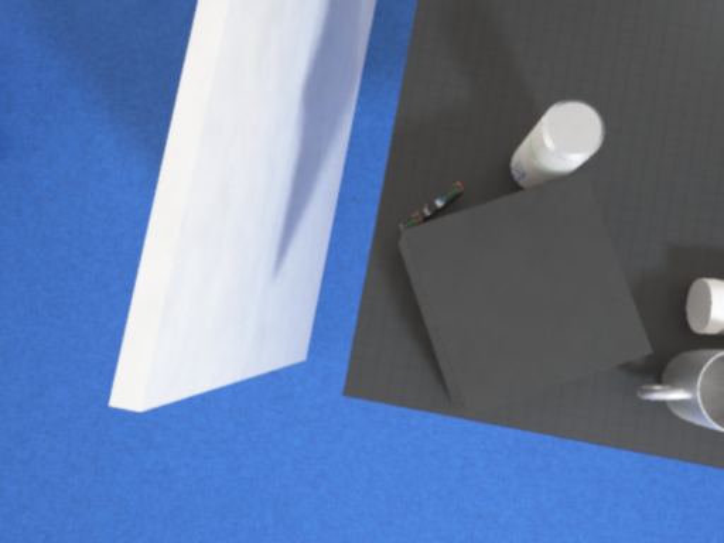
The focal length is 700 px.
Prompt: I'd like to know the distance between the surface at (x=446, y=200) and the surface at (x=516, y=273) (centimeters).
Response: 11.3

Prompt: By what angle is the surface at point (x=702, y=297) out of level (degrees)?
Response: 90

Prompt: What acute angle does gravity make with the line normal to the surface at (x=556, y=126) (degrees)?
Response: 0

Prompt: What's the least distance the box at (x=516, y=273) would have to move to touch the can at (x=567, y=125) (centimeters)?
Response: 0.4

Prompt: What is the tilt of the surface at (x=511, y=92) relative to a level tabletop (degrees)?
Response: 0

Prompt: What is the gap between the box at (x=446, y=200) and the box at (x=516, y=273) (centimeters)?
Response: 0.5

